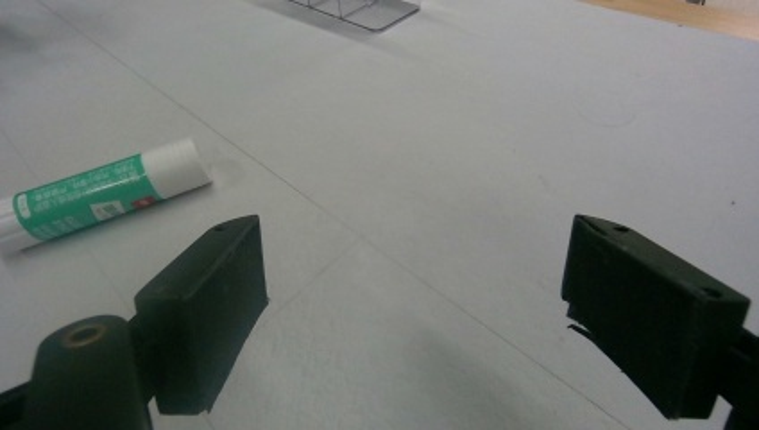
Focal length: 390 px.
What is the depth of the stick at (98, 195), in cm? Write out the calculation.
Physical size ≈ 2.5 cm
Endpoints: (90, 170), (107, 219)
Size in pixels = √((107 - 90)² + (219 - 170)²) = 52 px
Depth = focal length · physical size / size in pixels = 390 · 2.5 / 52 = 18.8 cm
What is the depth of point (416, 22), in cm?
31.9
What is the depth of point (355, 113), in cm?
24.4
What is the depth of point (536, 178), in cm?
19.9
